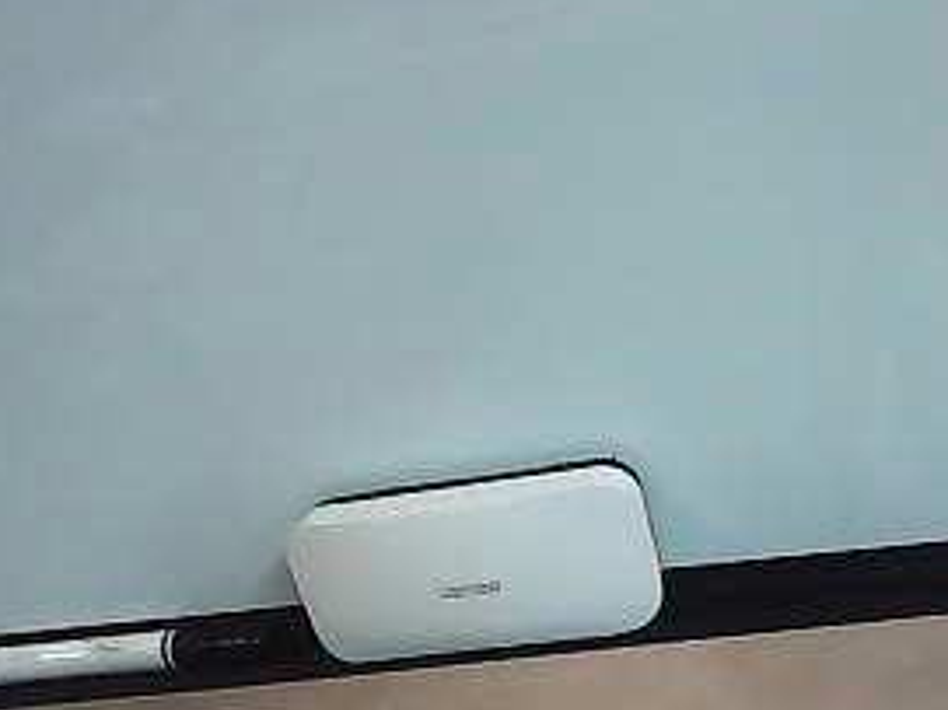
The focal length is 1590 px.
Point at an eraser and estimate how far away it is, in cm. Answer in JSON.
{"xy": [480, 564], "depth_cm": 54.7}
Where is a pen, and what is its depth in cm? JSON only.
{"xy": [61, 659], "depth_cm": 60.7}
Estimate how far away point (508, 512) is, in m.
0.541
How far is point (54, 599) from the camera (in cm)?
61.2
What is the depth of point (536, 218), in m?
0.512
